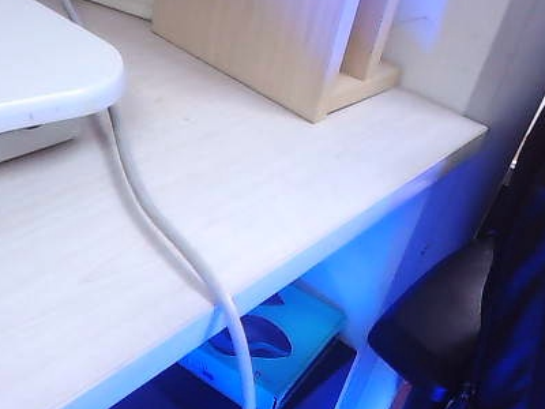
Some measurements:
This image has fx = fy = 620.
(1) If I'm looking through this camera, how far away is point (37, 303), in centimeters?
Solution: 29.3 cm
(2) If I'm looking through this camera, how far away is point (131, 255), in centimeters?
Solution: 33.5 cm
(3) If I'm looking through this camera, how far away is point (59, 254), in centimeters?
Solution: 32.4 cm
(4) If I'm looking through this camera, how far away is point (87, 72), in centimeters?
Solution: 37.9 cm
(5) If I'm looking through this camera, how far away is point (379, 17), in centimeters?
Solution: 51.4 cm
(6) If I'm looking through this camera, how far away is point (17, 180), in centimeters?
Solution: 36.7 cm
